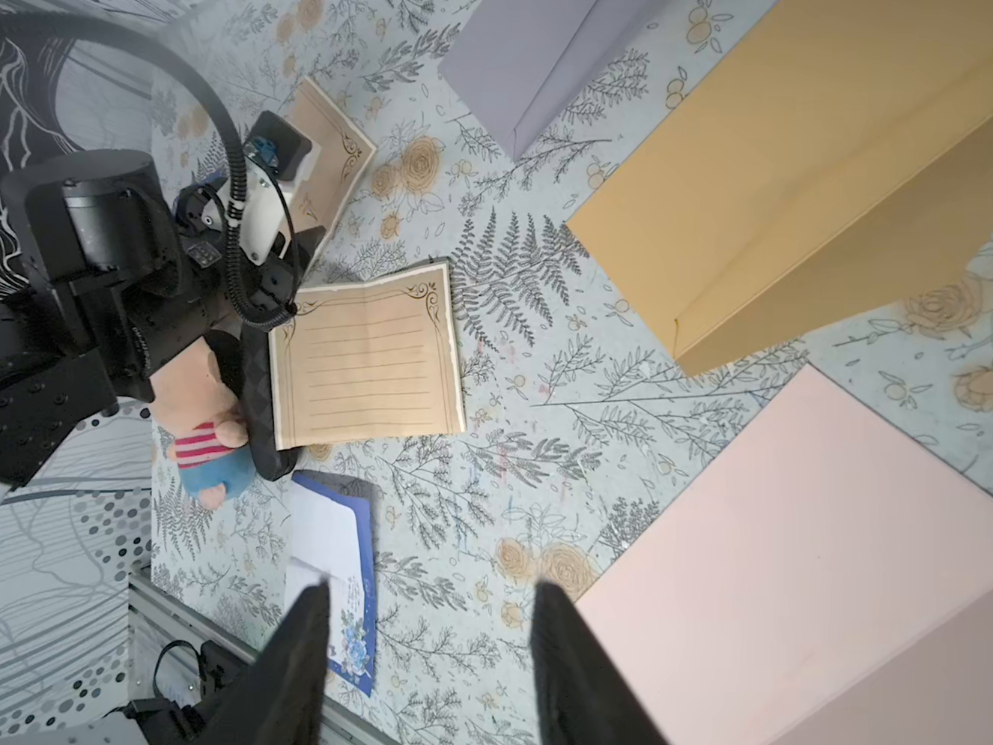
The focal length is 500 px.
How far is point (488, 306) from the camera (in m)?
0.386
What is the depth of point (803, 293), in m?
0.259
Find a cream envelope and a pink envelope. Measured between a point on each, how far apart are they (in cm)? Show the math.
Cream envelope: pixel (818, 192), depth ≈ 26.4 cm
Pink envelope: pixel (833, 617), depth ≈ 26.1 cm
Offset across the image ≈ 20.7 cm
Depth offset = 26.4 - 26.1 = 0.3 cm
Distance = √(offset across the image² + depth offset²) = √(20.7² + 0.3²) = 20.7 cm
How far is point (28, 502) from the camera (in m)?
0.653
